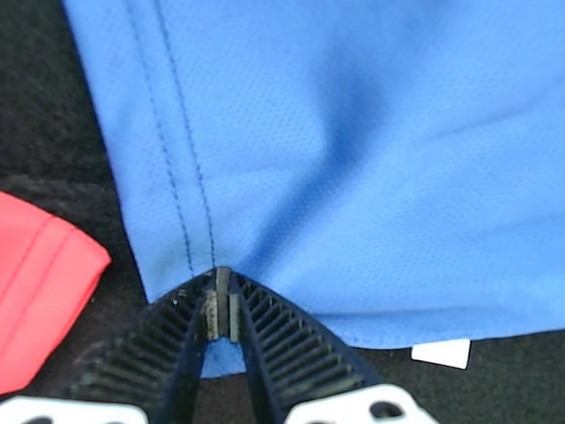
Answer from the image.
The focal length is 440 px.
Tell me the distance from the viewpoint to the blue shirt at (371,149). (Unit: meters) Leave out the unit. 0.108
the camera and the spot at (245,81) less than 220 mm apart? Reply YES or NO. YES
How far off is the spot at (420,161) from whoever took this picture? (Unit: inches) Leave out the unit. 4.5
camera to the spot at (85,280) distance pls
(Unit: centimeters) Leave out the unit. 11.8
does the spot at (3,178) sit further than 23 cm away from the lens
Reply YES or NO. NO
